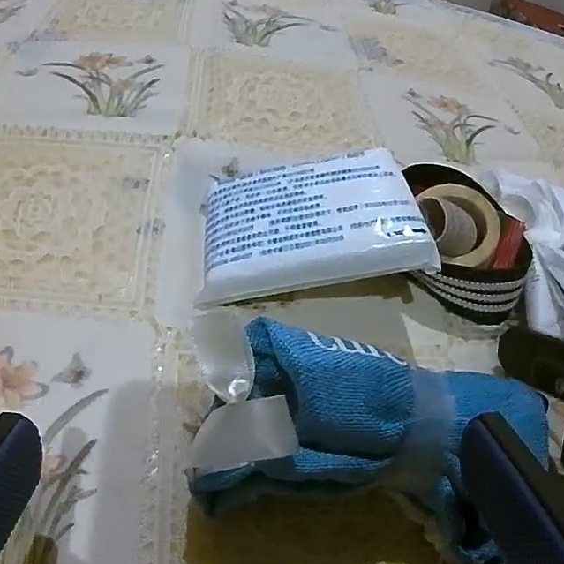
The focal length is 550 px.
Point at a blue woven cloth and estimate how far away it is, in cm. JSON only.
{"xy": [375, 421], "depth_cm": 12.2}
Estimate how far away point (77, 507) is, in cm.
13.4
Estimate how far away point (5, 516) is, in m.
0.089
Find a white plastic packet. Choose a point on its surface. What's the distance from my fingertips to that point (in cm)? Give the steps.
Where the fingertips would meet: at (253, 407), depth ~ 13.1 cm
White plastic packet: at (341, 218), depth ~ 17.9 cm
Forward = object depth - fingertip depth = 17.9 - 13.1 = 4.8 cm
Right of the fingertips ~ 2.9 cm
Down from the fingertips ~ -5.0 cm
Straight-line distance = sqrt(forward**2 + right**2 + down**2) = sqrt(4.8**2 + 2.9**2 + (-5.0)**2) = 7.5 cm
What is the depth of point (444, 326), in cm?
19.8
